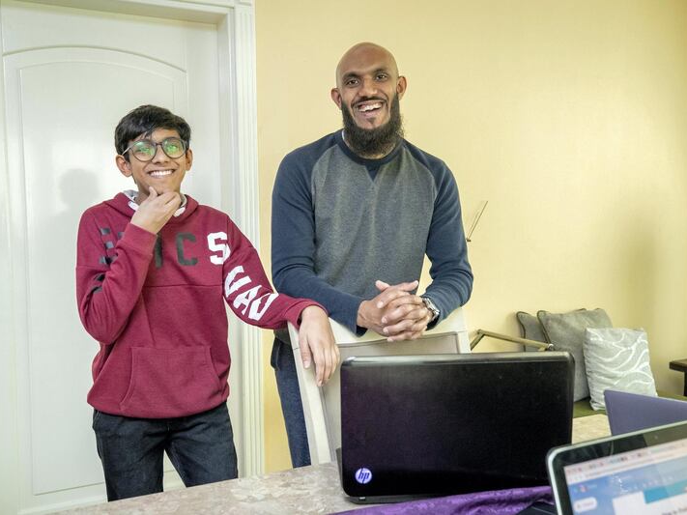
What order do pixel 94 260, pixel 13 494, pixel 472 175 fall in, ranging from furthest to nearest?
pixel 472 175, pixel 13 494, pixel 94 260

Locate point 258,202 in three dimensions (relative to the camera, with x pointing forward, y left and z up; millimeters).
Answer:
(2429, 340, 220)

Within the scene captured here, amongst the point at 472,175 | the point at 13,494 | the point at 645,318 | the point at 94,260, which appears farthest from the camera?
the point at 645,318

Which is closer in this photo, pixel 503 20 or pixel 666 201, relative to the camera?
pixel 503 20

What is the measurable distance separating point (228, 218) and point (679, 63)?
3343 millimetres

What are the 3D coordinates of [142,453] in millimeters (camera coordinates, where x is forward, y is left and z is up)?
(1402, 465, -454)

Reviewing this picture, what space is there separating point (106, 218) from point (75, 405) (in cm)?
114

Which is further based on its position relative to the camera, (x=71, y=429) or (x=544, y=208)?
(x=544, y=208)

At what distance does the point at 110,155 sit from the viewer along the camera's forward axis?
7.54 feet

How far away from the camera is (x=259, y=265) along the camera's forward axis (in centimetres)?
157

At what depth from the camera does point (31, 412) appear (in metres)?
2.20

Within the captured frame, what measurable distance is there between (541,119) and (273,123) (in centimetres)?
152

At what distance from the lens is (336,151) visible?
162cm

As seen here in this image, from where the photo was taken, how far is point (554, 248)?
332 centimetres

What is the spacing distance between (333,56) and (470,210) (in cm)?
101

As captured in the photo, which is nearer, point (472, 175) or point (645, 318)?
point (472, 175)

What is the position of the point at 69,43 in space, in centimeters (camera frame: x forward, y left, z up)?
(221, 100, 78)

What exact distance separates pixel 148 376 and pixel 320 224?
0.55 meters

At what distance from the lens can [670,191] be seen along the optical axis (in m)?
3.74

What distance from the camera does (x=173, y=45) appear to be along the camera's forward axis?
7.86 feet

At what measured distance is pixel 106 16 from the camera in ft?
7.45

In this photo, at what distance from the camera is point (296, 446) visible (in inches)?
58.3

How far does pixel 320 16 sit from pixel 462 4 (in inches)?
31.0
